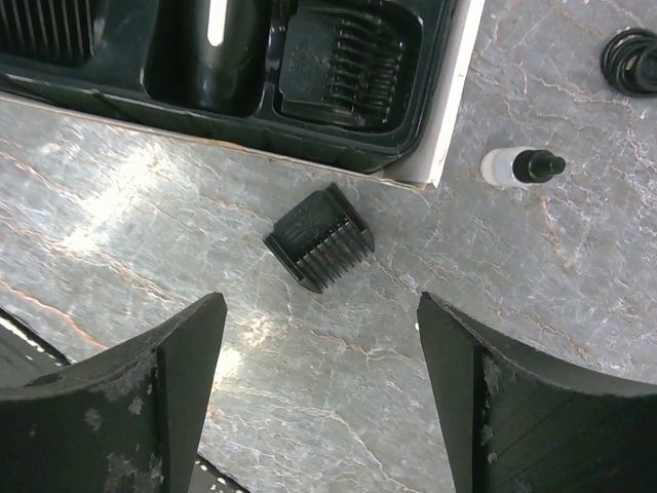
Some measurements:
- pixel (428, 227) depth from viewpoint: 23 cm
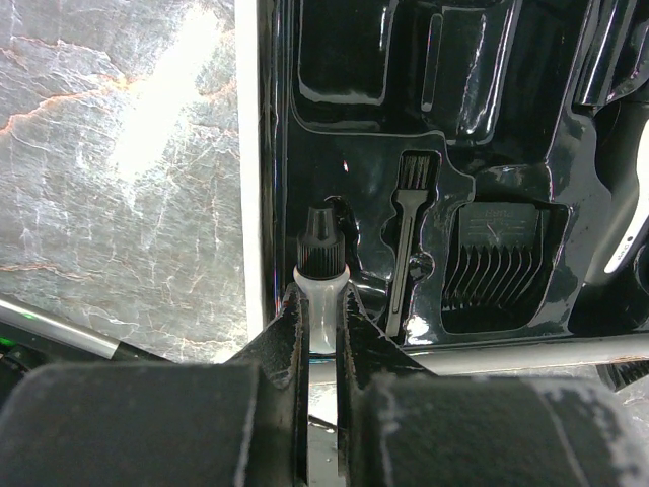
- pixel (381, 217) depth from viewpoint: 15 cm
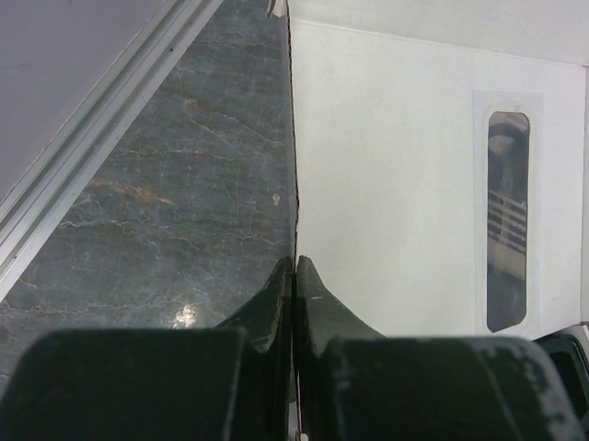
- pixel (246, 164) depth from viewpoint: 34 cm
